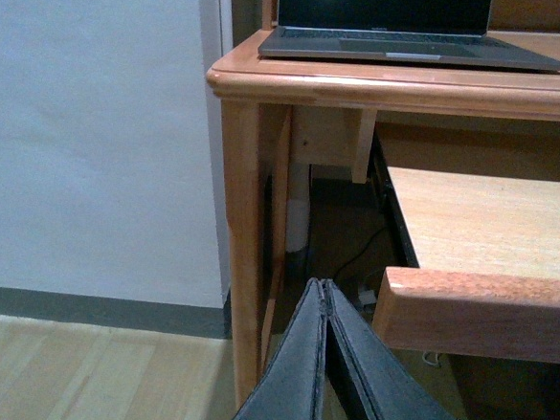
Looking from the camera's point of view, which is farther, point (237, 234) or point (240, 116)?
point (237, 234)

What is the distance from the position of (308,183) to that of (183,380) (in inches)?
22.13

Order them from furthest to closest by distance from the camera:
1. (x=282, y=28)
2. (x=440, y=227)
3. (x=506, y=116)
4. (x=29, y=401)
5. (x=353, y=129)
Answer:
(x=29, y=401)
(x=282, y=28)
(x=353, y=129)
(x=506, y=116)
(x=440, y=227)

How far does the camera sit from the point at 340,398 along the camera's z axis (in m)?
0.08

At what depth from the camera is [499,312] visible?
0.634ft

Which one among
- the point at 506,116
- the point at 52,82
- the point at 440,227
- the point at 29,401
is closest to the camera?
the point at 440,227

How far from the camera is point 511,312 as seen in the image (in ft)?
0.63

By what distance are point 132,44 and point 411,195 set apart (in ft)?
1.70

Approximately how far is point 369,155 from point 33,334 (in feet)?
3.27

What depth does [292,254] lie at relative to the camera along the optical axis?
3.700ft

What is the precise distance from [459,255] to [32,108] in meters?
0.74

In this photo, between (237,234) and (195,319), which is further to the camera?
(195,319)

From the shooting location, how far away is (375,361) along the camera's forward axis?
2.74 inches

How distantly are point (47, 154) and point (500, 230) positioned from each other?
762 mm

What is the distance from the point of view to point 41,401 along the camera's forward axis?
82.3 centimetres

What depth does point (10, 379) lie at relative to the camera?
34.01 inches

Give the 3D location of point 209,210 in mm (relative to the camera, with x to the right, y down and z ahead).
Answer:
(-141, 0, 767)

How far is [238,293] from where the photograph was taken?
0.48 metres

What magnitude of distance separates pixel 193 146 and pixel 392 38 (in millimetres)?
386

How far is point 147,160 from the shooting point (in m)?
0.72

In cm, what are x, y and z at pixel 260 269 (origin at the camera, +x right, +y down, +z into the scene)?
(-2.5, 7.7, 49.8)

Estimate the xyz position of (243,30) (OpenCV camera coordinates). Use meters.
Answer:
(-0.064, -0.318, 0.676)
